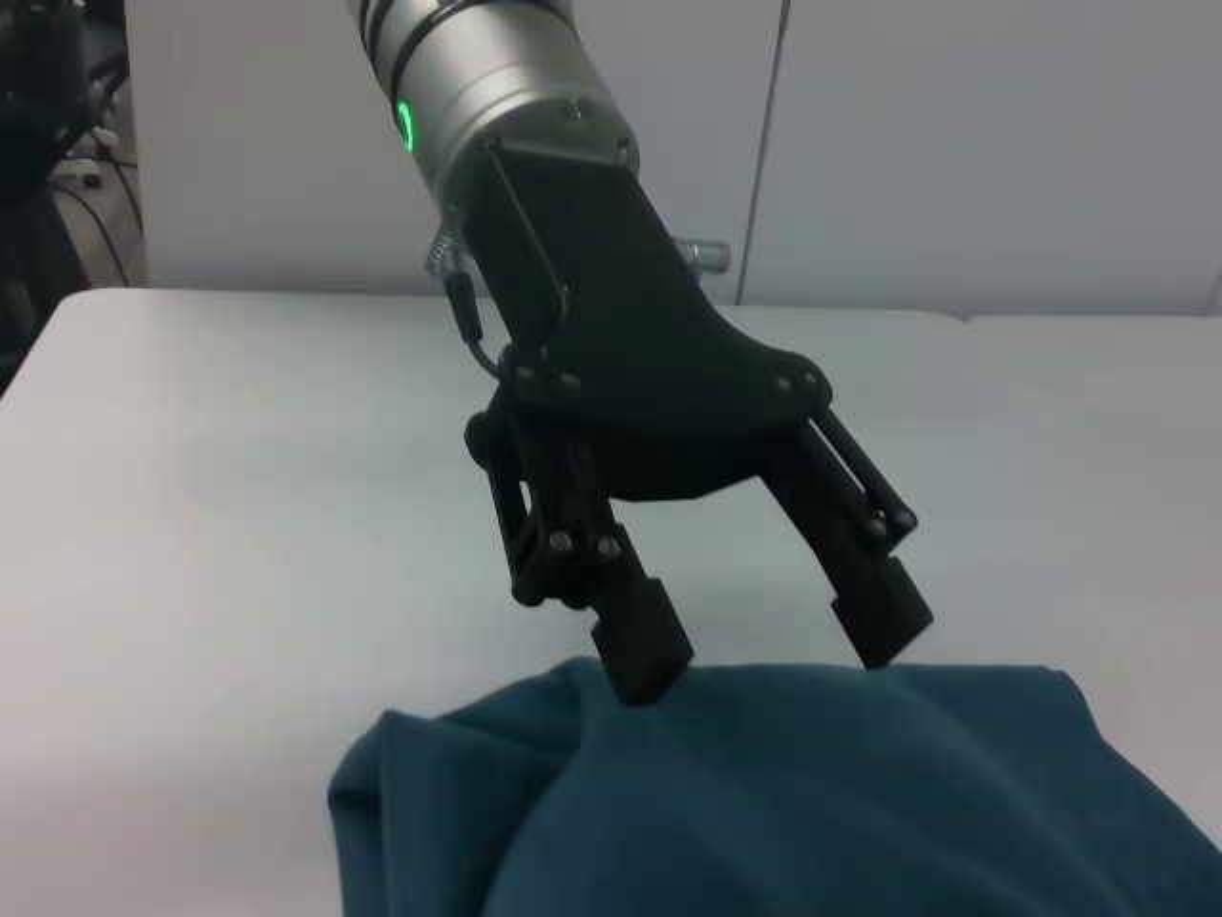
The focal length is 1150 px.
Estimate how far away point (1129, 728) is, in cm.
41.2
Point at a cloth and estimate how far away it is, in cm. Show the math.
Position in the image: (774, 791)
Endpoints: (333, 789), (1154, 789)
Apparent size = 1154 - 333 = 821 px
Physical size ≈ 25.5 cm
Distance = focal length × physical size / apparent size = 1150 × 25.5 / 821 = 35.7 cm
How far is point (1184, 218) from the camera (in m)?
0.859
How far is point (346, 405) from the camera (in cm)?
59.3
